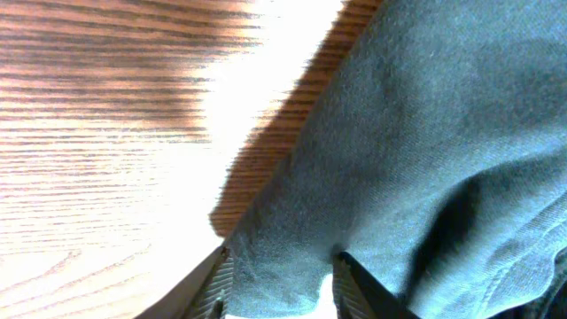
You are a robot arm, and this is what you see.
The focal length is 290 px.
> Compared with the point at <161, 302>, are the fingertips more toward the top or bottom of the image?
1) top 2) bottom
1
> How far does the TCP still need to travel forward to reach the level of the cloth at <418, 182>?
21 millimeters
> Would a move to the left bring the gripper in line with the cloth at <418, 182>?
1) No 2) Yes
1
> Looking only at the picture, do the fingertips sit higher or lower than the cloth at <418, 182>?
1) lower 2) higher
1
